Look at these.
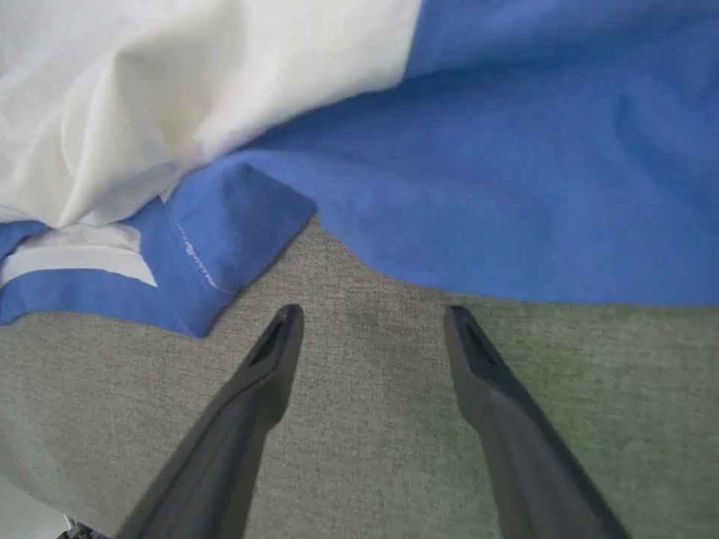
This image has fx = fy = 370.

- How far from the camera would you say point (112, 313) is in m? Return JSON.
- {"value_m": 0.152}
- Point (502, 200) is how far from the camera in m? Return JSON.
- {"value_m": 0.095}
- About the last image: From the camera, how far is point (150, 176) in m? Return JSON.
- {"value_m": 0.127}
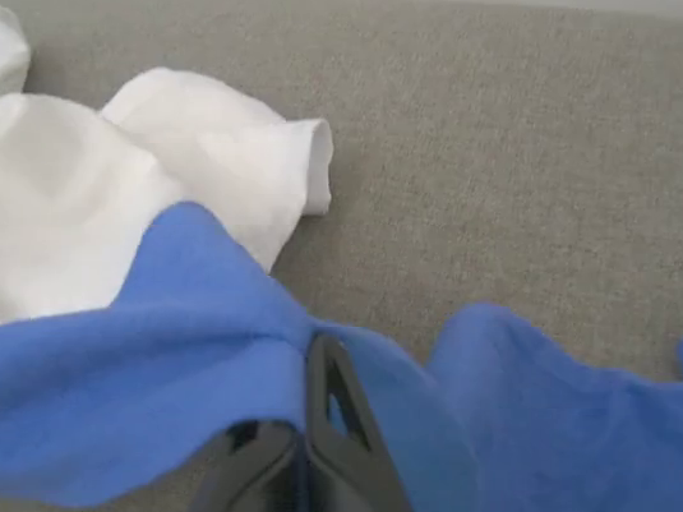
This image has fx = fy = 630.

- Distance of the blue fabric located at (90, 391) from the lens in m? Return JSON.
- {"value_m": 0.123}
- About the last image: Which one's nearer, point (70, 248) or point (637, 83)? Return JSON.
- {"value": "point (70, 248)"}
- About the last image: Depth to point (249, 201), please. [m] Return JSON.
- {"value_m": 0.263}
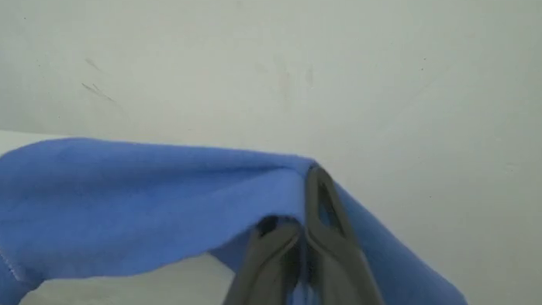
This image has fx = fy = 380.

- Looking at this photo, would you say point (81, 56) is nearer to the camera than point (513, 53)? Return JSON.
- {"value": false}
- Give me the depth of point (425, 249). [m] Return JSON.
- {"value_m": 0.260}
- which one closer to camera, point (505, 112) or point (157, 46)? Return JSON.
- {"value": "point (505, 112)"}
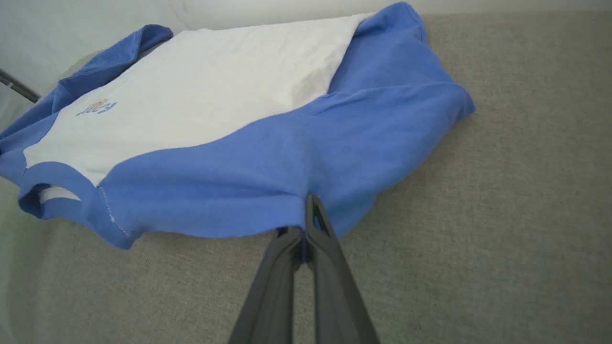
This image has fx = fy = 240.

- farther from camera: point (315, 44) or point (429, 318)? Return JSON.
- {"value": "point (315, 44)"}
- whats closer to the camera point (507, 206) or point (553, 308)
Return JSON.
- {"value": "point (553, 308)"}
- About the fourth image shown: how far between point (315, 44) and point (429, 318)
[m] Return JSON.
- {"value_m": 0.281}
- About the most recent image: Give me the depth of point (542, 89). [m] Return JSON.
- {"value_m": 0.188}
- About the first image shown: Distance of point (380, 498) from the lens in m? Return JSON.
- {"value_m": 0.107}
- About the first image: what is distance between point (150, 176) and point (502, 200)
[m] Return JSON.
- {"value_m": 0.113}
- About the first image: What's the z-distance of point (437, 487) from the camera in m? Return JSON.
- {"value_m": 0.100}
